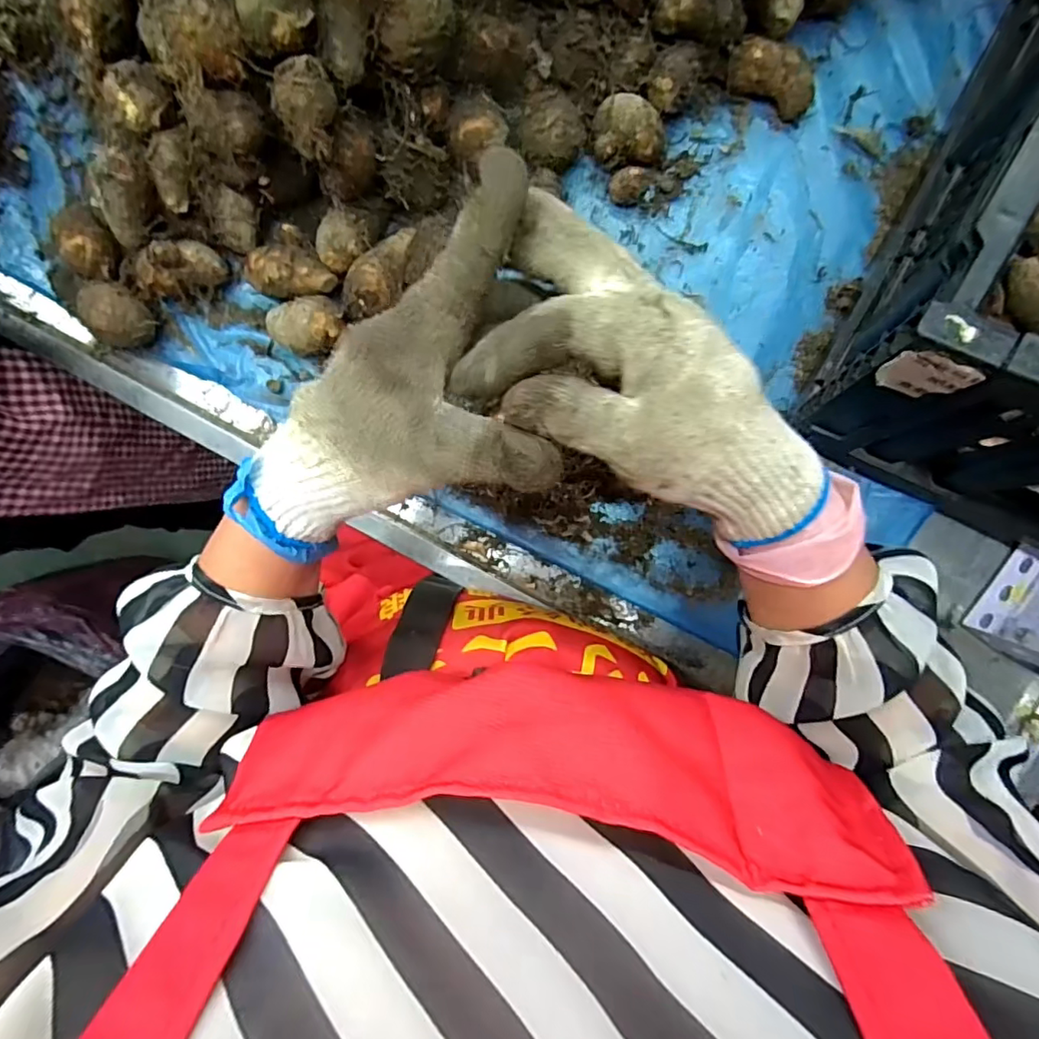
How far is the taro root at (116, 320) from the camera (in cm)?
44.7
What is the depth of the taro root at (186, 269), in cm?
43.9
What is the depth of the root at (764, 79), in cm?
41.0
